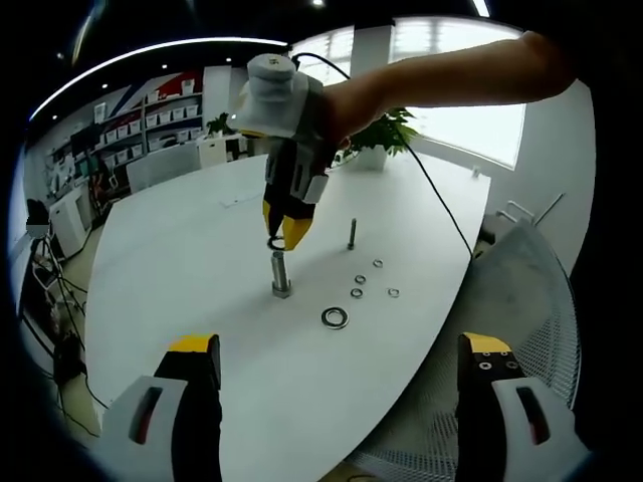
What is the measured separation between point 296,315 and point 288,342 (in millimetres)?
43

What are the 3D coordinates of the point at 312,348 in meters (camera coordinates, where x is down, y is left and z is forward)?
(0.122, 0.025, 0.229)

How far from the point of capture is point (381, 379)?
0.199m

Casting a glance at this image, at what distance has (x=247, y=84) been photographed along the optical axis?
0.437 ft

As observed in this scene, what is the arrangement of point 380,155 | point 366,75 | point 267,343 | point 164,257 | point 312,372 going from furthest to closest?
point 380,155
point 164,257
point 267,343
point 312,372
point 366,75

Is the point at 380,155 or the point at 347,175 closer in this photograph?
the point at 347,175

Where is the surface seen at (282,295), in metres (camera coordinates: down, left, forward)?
(0.071, 0.073, 0.289)

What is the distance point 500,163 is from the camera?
5.572 ft

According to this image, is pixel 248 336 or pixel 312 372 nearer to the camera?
pixel 312 372

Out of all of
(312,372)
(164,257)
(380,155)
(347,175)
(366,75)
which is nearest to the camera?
(366,75)

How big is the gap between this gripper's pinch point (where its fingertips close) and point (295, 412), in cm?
12.6

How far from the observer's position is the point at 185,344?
78 millimetres

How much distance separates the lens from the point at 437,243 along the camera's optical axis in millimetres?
447

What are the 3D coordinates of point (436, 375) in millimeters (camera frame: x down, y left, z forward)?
(157, -123, 201)

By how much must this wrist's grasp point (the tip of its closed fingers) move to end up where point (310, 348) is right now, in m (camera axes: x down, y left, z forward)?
(0.063, 0.031, 0.113)

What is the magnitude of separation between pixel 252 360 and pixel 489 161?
260.7 cm

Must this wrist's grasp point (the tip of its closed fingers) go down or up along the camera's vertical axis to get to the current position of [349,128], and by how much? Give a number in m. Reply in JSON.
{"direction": "up", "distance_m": 0.171}

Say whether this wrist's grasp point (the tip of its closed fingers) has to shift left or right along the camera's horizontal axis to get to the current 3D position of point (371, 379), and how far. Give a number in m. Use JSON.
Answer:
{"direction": "right", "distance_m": 0.037}

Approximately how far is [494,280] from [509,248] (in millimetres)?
72

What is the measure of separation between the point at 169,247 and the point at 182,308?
198 mm

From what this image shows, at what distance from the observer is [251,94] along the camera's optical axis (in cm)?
12.7

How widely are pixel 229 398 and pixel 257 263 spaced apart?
0.750ft

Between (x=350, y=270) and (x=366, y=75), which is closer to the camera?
(x=366, y=75)

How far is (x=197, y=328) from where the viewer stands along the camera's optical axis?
226 millimetres

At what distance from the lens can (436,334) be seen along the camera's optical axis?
0.248 meters

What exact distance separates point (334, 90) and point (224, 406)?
0.340 meters

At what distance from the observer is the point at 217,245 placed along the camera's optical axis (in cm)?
38.1
